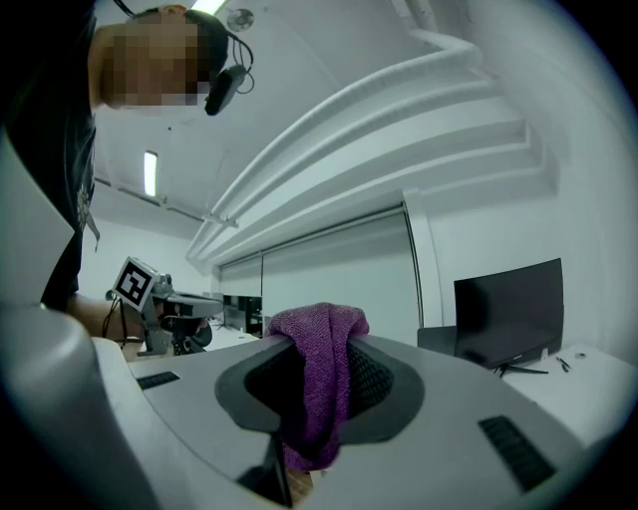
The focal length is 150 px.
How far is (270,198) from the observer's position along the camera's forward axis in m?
1.503

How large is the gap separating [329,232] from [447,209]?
0.926 meters

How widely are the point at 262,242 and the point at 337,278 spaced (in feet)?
3.300

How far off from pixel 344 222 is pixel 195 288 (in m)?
3.588

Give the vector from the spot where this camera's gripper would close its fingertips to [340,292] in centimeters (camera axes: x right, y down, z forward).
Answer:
(16.0, 26.2, 109.9)

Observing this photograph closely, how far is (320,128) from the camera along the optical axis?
131.5 cm

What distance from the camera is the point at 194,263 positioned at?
9.703ft

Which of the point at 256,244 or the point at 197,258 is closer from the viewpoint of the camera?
the point at 256,244

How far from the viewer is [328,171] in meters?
1.078

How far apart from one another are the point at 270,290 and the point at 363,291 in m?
1.150

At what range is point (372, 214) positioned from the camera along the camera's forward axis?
44.29 inches

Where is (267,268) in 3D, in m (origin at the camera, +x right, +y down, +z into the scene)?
(-0.692, 0.185, 1.857)

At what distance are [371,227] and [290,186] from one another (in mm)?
826

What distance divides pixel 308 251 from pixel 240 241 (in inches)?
47.87

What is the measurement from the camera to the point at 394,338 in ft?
2.930

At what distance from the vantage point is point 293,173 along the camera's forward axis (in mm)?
980

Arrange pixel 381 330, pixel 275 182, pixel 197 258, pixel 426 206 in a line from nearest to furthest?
pixel 426 206 < pixel 381 330 < pixel 275 182 < pixel 197 258

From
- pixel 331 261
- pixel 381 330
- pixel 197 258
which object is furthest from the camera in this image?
pixel 197 258

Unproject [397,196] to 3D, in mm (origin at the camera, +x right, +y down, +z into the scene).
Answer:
(511, -389, 922)

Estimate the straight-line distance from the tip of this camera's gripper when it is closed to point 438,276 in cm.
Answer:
80.3

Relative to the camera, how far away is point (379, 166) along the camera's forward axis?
36.41 inches

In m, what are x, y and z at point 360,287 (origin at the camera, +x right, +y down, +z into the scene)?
(0.294, 0.255, 1.112)

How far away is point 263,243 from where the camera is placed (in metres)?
1.721

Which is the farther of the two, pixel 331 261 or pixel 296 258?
pixel 296 258

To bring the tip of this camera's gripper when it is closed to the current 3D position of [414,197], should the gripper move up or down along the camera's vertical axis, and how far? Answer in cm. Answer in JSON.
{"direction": "up", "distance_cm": 38.9}

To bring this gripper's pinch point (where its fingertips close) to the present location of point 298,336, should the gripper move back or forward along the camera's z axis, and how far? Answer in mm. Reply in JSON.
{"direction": "back", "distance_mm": 18}

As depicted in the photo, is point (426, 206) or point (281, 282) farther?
point (281, 282)
